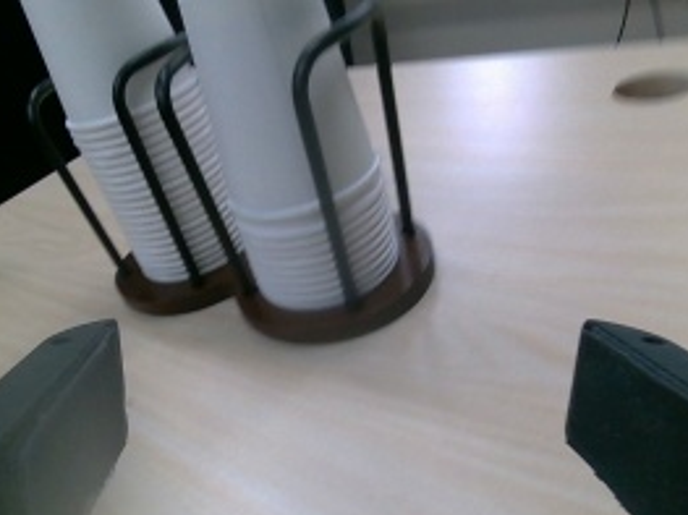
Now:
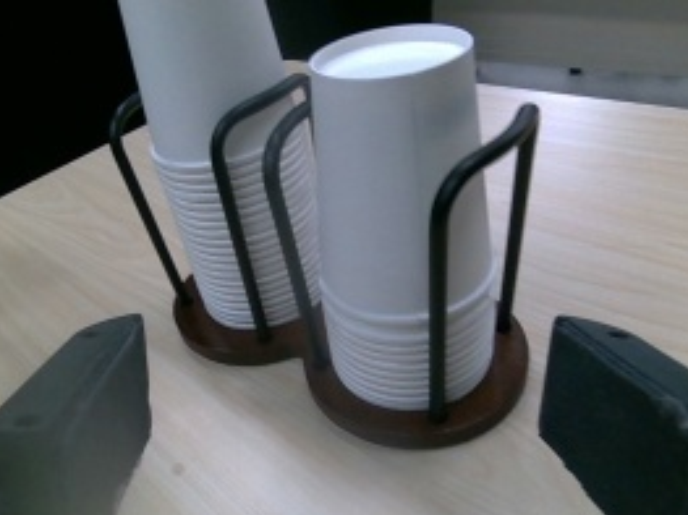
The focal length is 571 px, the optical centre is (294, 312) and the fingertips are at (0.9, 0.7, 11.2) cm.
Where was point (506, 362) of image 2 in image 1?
[413, 261]
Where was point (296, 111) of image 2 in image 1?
[180, 54]
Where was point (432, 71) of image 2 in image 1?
out of view
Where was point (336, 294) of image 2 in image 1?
[240, 205]
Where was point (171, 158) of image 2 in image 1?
[81, 120]
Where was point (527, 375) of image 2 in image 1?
[434, 268]
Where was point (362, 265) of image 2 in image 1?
[252, 166]
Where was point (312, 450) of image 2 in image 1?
[248, 362]
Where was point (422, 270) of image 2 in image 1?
[301, 156]
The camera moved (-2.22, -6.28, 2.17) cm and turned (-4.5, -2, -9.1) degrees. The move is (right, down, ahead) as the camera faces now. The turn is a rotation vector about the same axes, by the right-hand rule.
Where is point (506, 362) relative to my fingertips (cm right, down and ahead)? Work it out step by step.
Same point in image 1: (413, 261)
Lens distortion: small
With the camera's turn undone = (413, 261) rotated by (4.5, 2, 9.1) degrees = (445, 236)
Parallax in y = 236 - 362 = -126 px
Pixels from centre = 236 - 312 = -76 px
Depth = (focal length * move down - pixels from centre * move ahead) / parallax = (571 * (-6.28) - (-76) * 2.17) / (-126) = (-3585.88 - (-164.92)) / (-126) = -3420.96 / (-126) = 27.2 cm
Right of the camera = (x - centre x) * depth / focal length = (506 - 294) * 27.2 / 571 = 10.1 cm
Down from the camera = (y - centre y) * depth / focal length = (362 - 312) * 27.2 / 571 = 2.4 cm
Offset = (right, down, depth) - fingertips = (10.1, 2.4, 27.2) - (0.9, 0.7, 11.2) = (9.2, 1.7, 16.0) cm
Between the fingers? no
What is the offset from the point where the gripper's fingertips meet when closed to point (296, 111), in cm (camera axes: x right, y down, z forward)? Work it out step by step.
Same point in image 1: (180, 54)
Lens distortion: small
With the camera's turn undone = (180, 54) rotated by (4.5, 2, 9.1) degrees = (244, -14)
Parallax in y = -14 - 111 = -125 px
Pixels from centre = -14 - 312 = -326 px
Depth = (focal length * move down - pixels from centre * move ahead) / parallax = (571 * (-6.28) - (-326) * 2.17) / (-125) = (-3585.88 - (-707.42)) / (-125) = -2878.46 / (-125) = 23.0 cm
Right of the camera = (x - centre x) * depth / focal length = (296 - 294) * 23.0 / 571 = 0.1 cm
Down from the camera = (y - centre y) * depth / focal length = (111 - 312) * 23.0 / 571 = -8.1 cm
Offset = (right, down, depth) - fingertips = (0.1, -8.1, 23.0) - (0.9, 0.7, 11.2) = (-0.8, -8.8, 11.8) cm
Between the fingers? no
